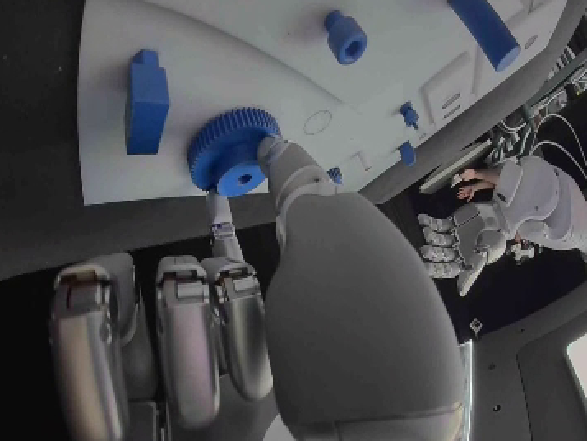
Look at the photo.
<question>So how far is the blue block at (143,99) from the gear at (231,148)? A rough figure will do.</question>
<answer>Approximately 7 centimetres</answer>
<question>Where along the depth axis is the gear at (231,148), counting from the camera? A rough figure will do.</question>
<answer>Approximately 12 centimetres</answer>
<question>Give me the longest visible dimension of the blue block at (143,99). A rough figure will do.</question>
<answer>Approximately 3 centimetres</answer>
